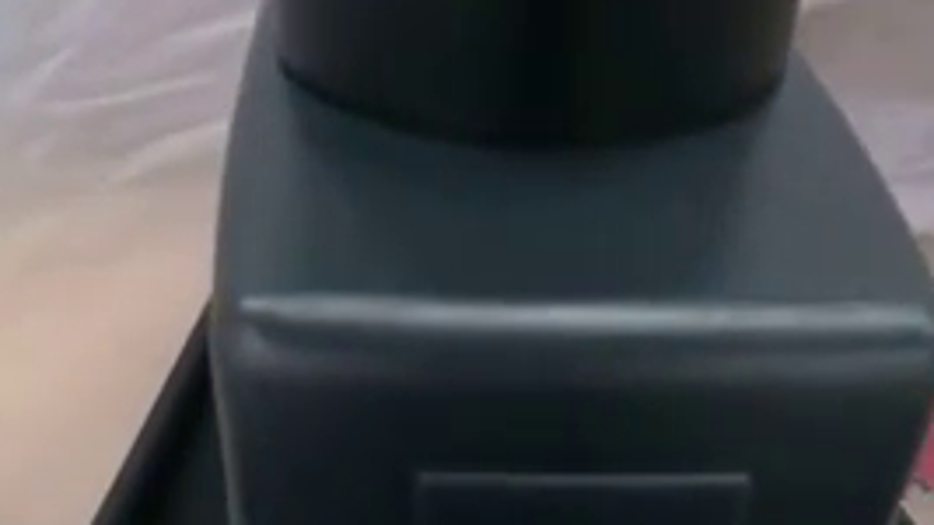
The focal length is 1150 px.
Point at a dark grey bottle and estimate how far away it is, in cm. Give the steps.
Pixel: (578, 313)
Endpoints: (218, 264), (921, 264)
Size in pixels = 921 - 218 = 703 px
Physical size ≈ 3.5 cm
Depth = focal length · physical size / size in pixels = 1150 · 3.5 / 703 = 5.7 cm
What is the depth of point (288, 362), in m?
0.054
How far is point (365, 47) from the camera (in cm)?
6.5
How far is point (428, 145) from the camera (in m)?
0.065
